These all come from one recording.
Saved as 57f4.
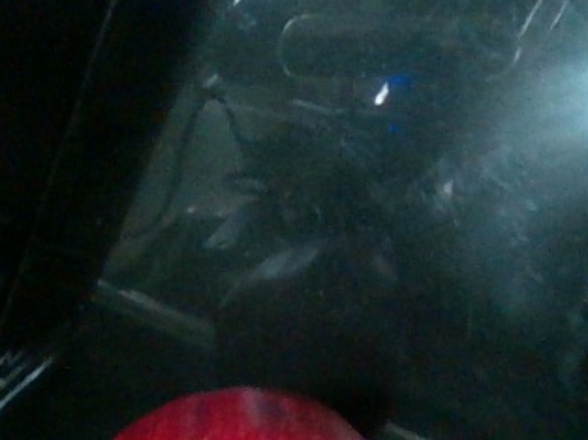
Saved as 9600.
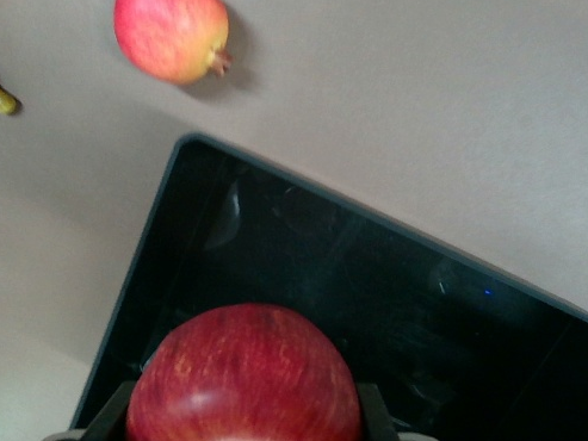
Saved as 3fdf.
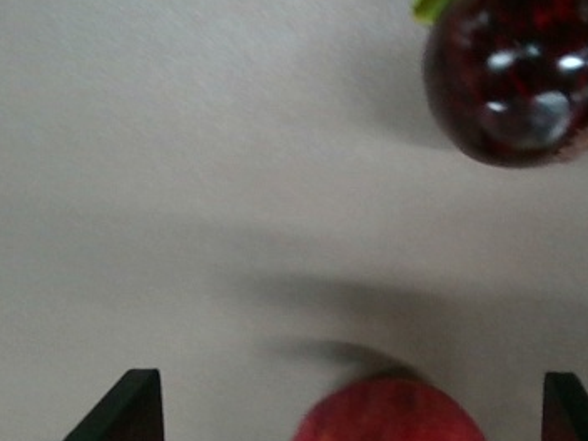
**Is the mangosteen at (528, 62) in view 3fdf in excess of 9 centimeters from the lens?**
Yes.

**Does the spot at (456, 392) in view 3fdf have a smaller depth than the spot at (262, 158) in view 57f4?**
No.

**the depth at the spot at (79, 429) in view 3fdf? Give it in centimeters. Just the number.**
13.3

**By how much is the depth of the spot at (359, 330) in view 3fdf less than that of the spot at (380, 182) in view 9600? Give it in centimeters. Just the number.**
14.2

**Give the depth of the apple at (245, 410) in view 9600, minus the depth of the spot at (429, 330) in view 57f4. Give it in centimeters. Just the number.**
-6.7

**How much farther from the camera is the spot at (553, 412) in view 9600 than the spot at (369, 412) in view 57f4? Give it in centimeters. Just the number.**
19.1

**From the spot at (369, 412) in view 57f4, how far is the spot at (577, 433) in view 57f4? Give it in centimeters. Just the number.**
5.4

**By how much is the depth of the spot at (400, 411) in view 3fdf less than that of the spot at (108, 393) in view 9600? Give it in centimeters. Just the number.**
17.1

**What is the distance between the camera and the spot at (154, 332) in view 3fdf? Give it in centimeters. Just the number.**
25.5

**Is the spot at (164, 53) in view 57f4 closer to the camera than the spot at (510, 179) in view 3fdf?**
Yes.

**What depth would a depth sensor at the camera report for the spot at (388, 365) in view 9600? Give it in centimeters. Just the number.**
40.2

